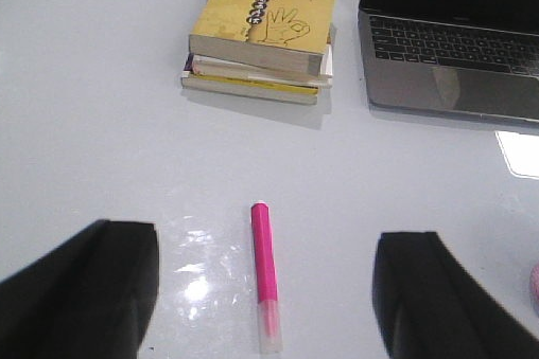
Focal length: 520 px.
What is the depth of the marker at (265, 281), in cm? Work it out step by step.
Real span ≈ 12.7 cm
Edge pixels: (259, 201), (271, 352)
Apparent span = √((271 - 259)² + (352 - 201)²) = 151 px
Depth = focal length · real span / apparent span = 520 · 12.7 / 151 = 43.7 cm
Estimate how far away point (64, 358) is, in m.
0.075
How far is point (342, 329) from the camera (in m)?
0.399
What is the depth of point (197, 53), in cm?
56.6
